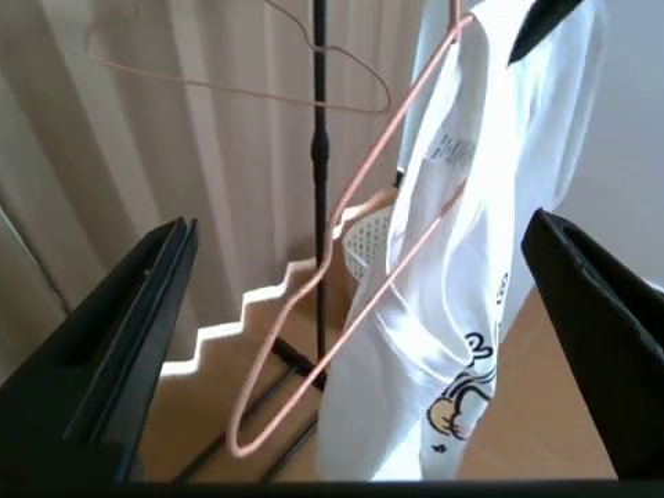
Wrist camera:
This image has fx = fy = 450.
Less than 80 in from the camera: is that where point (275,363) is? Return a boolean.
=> true
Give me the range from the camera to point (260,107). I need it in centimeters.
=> 119.3
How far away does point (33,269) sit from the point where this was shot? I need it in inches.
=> 36.2
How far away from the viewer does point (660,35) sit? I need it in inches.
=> 47.8
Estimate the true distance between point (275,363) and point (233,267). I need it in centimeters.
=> 33.4
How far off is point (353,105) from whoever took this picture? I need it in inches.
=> 59.5
